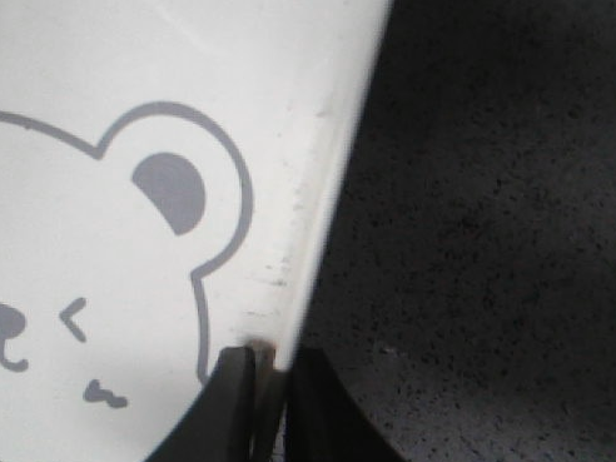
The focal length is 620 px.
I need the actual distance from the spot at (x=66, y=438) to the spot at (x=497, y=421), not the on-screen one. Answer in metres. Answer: 0.143 meters
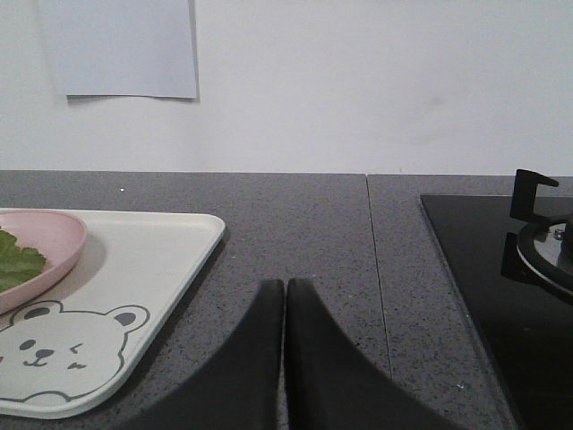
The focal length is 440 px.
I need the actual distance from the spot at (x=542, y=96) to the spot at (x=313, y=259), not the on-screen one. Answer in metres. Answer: 0.403 meters
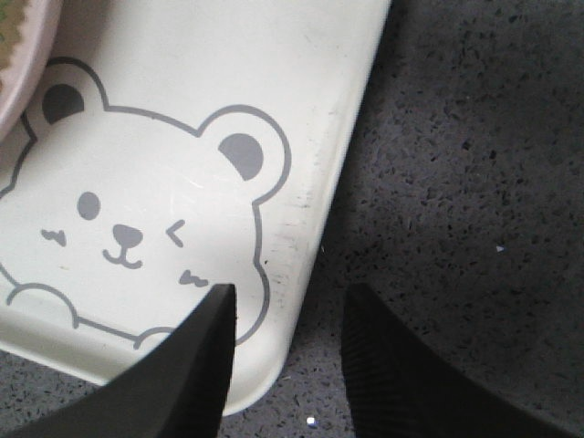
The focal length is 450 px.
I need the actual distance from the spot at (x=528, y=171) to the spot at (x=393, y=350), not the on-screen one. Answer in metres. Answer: 0.093 meters
